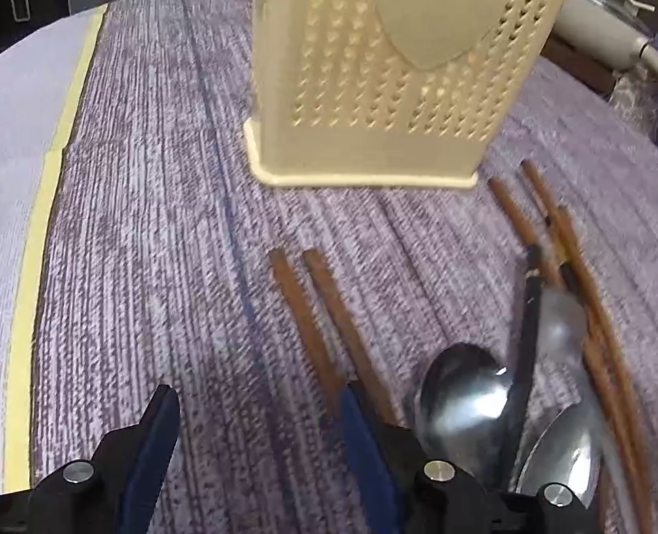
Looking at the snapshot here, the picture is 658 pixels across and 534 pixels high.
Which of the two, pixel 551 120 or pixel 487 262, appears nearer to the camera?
pixel 487 262

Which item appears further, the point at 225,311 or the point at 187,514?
the point at 225,311

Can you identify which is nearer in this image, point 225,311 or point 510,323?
point 225,311

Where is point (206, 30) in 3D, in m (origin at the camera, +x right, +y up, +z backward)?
(-0.100, 0.212, -0.313)

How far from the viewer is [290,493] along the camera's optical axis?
117 millimetres

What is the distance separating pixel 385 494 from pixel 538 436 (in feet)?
0.35

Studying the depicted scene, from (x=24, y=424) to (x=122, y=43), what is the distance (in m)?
0.31

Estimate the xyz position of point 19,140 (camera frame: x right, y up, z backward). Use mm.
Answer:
(-183, 81, -192)

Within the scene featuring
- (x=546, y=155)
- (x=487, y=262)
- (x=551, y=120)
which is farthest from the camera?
(x=551, y=120)

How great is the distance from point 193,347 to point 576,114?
0.44m

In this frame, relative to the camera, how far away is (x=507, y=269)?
0.651ft

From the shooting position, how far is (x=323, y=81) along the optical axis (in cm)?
16.2

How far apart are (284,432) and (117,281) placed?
3.48 inches

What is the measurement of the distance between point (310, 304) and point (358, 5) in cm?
11.8

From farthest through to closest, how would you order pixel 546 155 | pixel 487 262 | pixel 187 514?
1. pixel 546 155
2. pixel 487 262
3. pixel 187 514

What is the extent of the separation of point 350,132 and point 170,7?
317mm

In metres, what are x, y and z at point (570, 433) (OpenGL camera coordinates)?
(0.093, -0.059, -0.128)

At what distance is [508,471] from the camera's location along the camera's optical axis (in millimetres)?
124

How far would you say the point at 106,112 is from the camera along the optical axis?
0.720 ft

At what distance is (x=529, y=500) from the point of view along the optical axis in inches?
2.71

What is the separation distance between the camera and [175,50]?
11.19 inches

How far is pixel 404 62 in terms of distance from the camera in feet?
0.52

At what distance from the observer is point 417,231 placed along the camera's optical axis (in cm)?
20.0
